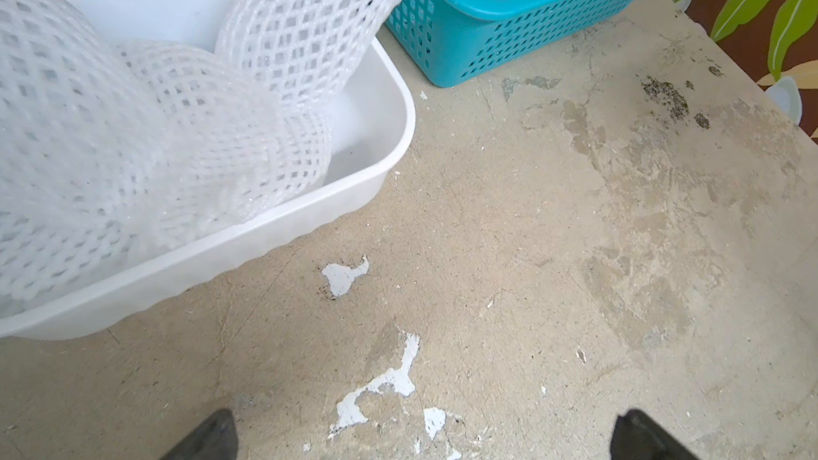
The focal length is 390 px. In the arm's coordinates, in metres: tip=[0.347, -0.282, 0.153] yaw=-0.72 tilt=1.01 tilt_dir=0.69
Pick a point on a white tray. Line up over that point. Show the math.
White tray: pixel (176, 8)
Where the gripper would land: (367, 444)
Offset right in the picture ≈ -0.140 m
Offset up in the picture ≈ 0.214 m
Picture right, in the arm's axes = (cos(yaw), sin(yaw)) = (cos(-0.72), sin(-0.72)) = (0.752, -0.659)
Picture up, in the arm's axes = (-sin(yaw), cos(yaw)) = (0.659, 0.752)
Move = offset right * picture right + offset up * picture up = -0.140 * (0.752, -0.659) + 0.214 * (0.659, 0.752) = (0.036, 0.253) m
Goal = tip + move = (0.347, -0.282) + (0.036, 0.253) = (0.383, -0.029) m
Length of the move = sqrt(0.036^2 + 0.253^2) = 0.256 m
Lined up before moving (within 0.02 m)? 0.256 >= 0.02, so no
